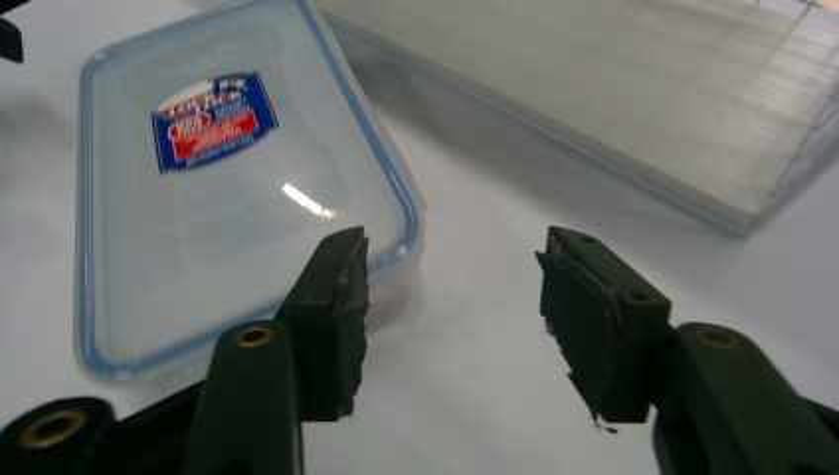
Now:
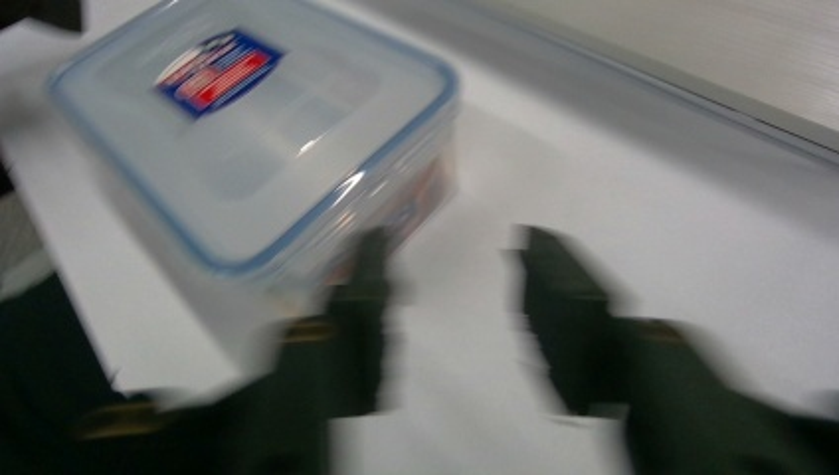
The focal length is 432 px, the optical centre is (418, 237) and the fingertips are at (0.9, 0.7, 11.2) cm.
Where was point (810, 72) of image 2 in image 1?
[689, 130]
